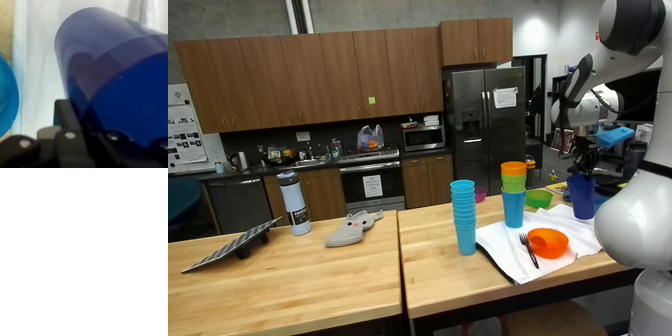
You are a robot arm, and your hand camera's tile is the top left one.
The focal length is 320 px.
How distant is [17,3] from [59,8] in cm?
4.1

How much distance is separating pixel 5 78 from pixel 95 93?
7.91 inches

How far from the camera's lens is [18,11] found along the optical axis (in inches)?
12.05

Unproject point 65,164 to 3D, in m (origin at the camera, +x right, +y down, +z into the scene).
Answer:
(-0.006, 0.025, 0.100)

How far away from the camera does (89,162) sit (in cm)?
10.3

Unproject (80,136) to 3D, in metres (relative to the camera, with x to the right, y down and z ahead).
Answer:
(-0.002, 0.021, 0.128)

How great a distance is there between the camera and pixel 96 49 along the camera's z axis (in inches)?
6.78

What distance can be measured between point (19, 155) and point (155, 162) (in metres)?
0.044

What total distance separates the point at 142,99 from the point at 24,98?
0.527 ft

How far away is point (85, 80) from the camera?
0.159m

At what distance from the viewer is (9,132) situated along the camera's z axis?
349 mm

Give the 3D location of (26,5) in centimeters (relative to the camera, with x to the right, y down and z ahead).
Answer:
(-5.6, -7.7, 30.5)

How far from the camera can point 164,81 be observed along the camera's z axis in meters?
0.205

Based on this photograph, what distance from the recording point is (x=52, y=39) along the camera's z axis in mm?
321

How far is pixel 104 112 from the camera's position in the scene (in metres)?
0.209

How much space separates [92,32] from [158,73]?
0.154 feet

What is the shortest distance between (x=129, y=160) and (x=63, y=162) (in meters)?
0.022

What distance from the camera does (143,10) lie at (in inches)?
12.00
